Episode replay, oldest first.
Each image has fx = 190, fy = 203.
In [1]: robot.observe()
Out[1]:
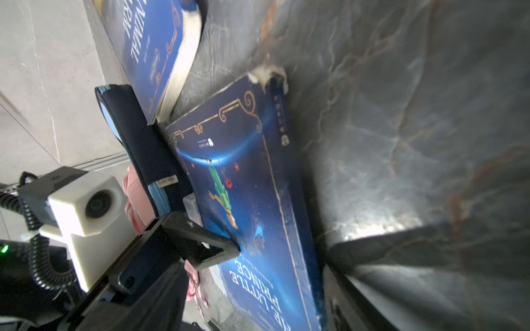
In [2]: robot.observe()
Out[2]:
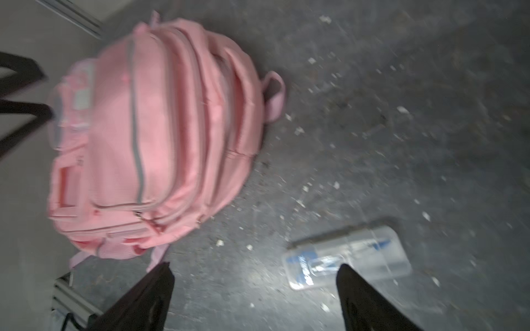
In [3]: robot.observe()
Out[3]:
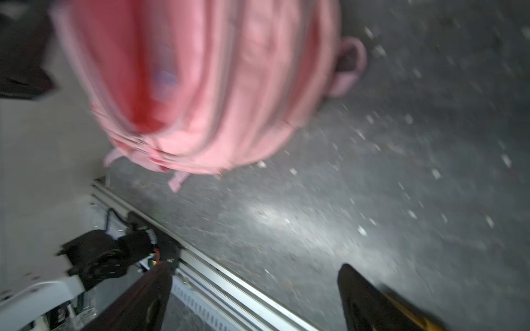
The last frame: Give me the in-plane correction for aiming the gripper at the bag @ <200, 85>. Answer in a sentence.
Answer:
Aligning the claw with the bag @ <200, 85> in the gripper's frame takes 5.1 centimeters to the left and 7.1 centimeters up.
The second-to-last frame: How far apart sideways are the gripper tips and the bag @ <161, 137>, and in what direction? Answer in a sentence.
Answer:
To be in line with the bag @ <161, 137>, the fingertips should slide 10.2 centimeters to the left.
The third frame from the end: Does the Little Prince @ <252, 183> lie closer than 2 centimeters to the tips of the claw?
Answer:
no
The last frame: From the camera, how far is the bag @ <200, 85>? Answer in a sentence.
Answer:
Judging by eye, the bag @ <200, 85> is 18.4 centimeters from the camera.
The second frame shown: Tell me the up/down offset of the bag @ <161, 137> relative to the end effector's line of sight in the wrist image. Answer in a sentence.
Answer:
In the tool frame, the up-or-down offset from the tool line to the bag @ <161, 137> is 2.1 centimeters up.
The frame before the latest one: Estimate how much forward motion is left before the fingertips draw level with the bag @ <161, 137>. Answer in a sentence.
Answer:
Looking down the gripper's axis, the fingertips are behind the bag @ <161, 137> by 13.5 centimeters.
